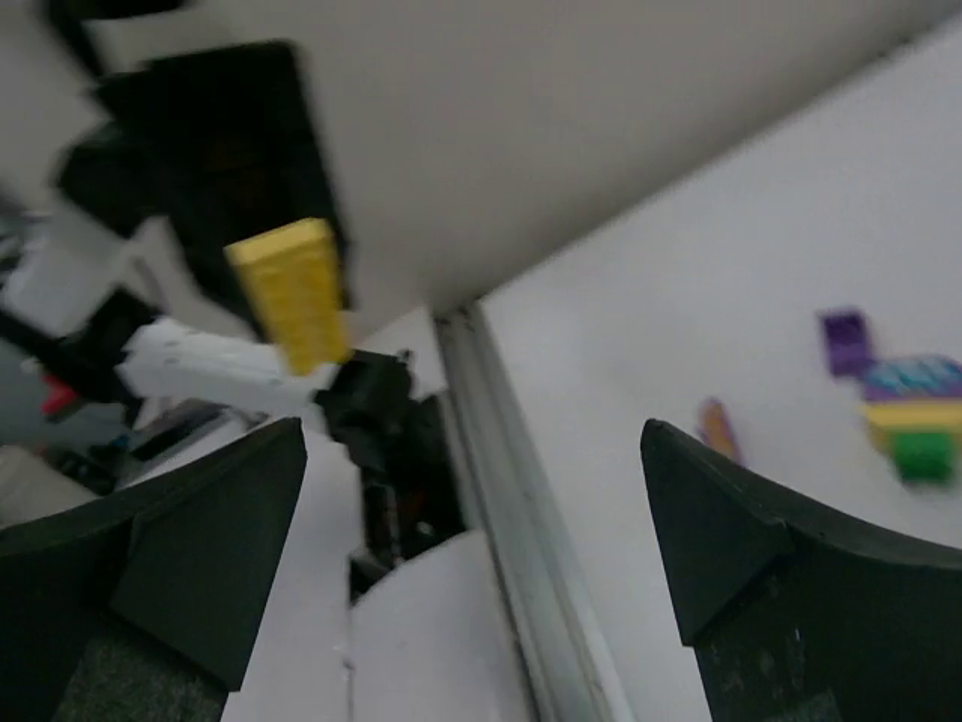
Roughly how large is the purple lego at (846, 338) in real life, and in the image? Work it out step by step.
Physical size: about 5.4 cm
Edges: (842, 308), (853, 375)
Size in the image = sqrt((853 - 842)^2 + (375 - 308)^2) = 68 px
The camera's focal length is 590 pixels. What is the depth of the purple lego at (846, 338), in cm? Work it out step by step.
Distance = focal length * physical size / size in the image = 590 * 5.4 / 68 = 46.9 cm
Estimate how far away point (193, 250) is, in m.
0.290
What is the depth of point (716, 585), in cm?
9.9
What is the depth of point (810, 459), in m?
0.429
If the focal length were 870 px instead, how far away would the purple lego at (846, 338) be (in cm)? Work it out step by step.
Distance = focal length * physical size / size in the image = 870 * 5.4 / 68 = 69.1 cm
